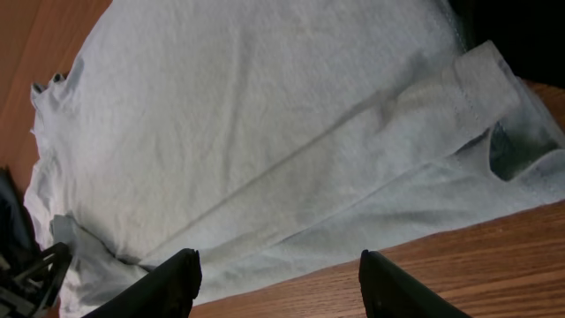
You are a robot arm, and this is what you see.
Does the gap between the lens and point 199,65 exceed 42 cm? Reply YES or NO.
NO.
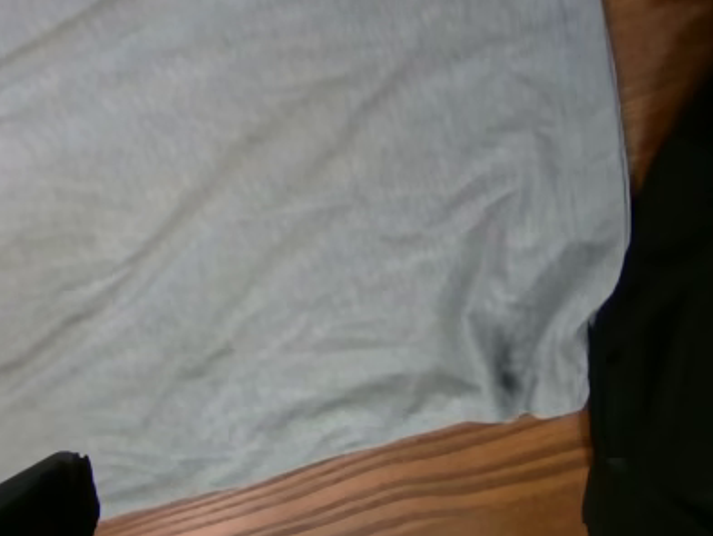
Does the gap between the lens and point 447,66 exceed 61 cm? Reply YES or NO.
NO.
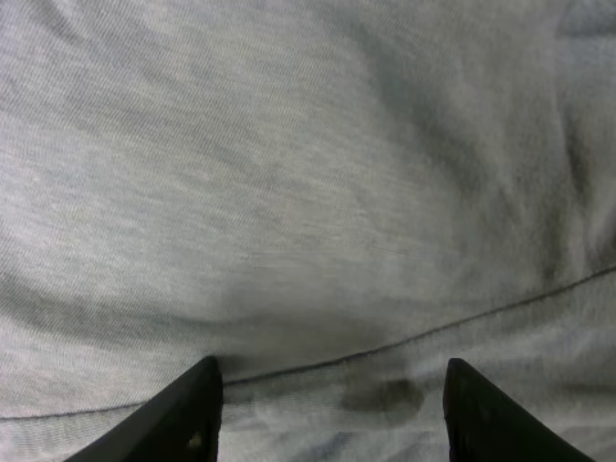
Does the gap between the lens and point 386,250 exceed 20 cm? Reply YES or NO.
NO.
